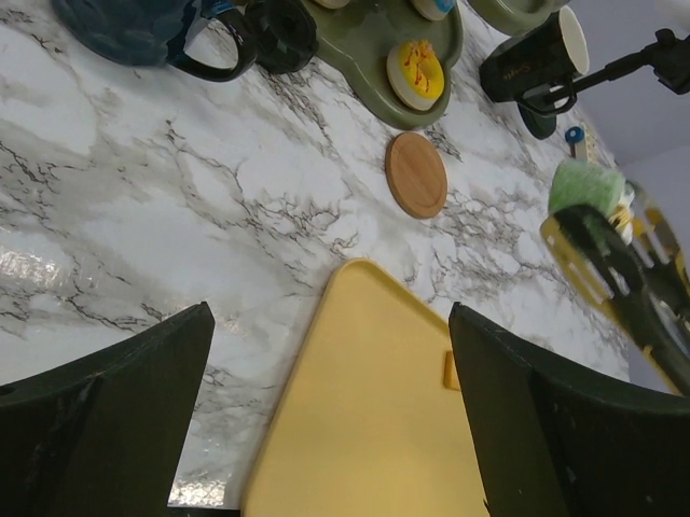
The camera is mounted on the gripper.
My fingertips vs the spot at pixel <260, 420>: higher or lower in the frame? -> In the frame, the fingertips appear higher than the spot at pixel <260, 420>.
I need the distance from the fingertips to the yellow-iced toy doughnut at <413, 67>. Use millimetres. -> The yellow-iced toy doughnut at <413, 67> is 338 mm away.
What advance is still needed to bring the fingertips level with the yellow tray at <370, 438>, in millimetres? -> It's 28 mm.
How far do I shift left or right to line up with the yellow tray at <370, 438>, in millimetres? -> Best guess: 24 mm to the right.
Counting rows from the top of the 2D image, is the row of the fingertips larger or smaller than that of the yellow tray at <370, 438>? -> The row number is smaller for the fingertips.
